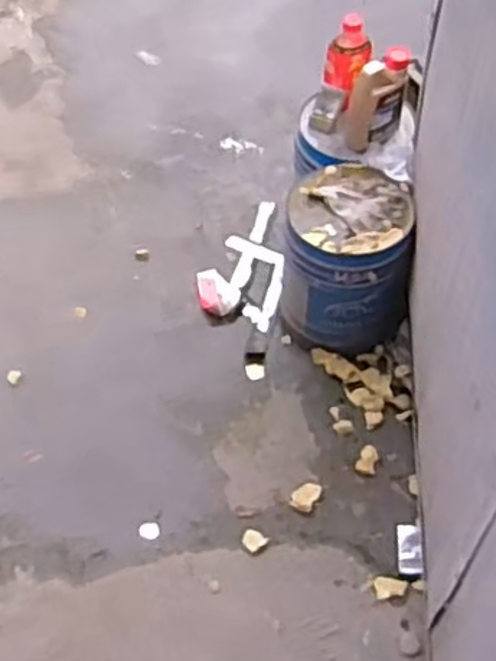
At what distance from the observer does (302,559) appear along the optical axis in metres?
1.633

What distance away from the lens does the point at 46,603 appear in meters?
1.569

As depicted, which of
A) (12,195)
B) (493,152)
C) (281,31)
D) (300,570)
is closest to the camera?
(493,152)

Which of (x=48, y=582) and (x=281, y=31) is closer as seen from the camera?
(x=48, y=582)

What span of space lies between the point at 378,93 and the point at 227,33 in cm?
99.1

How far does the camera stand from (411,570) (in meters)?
1.628

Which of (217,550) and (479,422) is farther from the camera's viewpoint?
(217,550)

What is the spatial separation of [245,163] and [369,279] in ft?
2.375

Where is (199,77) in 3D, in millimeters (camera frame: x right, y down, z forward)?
(-151, -775, 2521)

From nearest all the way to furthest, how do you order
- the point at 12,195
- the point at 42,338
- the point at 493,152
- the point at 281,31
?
the point at 493,152 → the point at 42,338 → the point at 12,195 → the point at 281,31

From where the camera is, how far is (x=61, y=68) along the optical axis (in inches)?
100.47

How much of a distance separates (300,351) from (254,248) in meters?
0.342

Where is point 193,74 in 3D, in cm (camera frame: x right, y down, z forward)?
(-16.9, -78.6, 252.5)

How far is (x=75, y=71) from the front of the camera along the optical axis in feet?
8.285

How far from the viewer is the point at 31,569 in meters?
1.636

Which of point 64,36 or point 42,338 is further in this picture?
point 64,36

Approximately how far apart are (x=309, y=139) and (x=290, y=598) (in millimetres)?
1010

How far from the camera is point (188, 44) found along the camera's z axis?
101.08 inches

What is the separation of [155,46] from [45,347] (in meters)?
1.122

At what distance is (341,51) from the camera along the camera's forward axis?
1.835 metres

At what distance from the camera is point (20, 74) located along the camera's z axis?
2.569m

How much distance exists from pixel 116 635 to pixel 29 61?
73.08 inches

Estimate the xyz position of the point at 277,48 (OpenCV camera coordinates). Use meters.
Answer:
(0.088, -0.877, 2.579)
